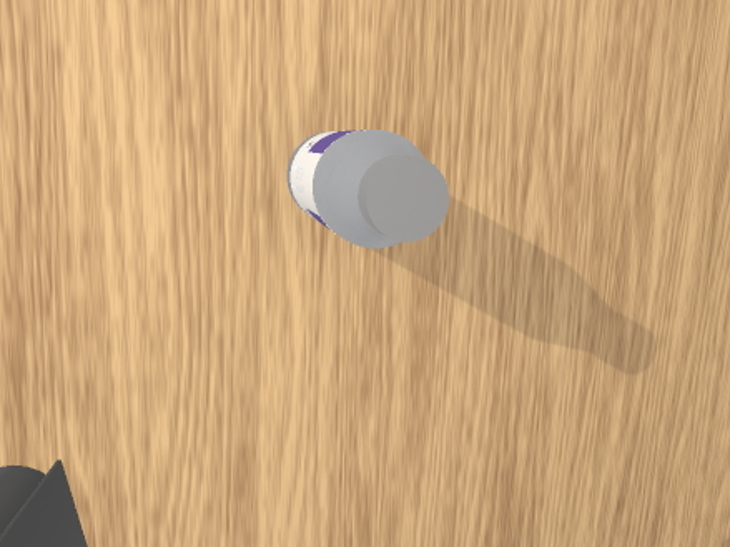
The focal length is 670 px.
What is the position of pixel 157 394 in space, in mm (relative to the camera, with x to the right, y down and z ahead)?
(-109, 65, 370)

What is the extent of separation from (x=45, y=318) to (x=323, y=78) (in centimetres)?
18.5

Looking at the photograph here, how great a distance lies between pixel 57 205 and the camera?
0.34 meters

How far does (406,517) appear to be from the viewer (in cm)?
42.0

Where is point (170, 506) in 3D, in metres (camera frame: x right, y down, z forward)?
(-0.107, 0.129, 0.383)

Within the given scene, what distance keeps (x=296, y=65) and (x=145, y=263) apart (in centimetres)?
12.8

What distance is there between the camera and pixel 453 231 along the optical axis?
1.284ft

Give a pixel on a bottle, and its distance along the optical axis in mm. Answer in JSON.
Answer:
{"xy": [378, 190], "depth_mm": 229}

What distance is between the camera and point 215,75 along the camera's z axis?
346 mm

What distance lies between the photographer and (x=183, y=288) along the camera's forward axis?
0.36m

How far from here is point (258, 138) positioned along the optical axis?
0.36 meters

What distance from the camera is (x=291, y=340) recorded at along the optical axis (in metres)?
0.38

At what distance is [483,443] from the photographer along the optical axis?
1.388 feet
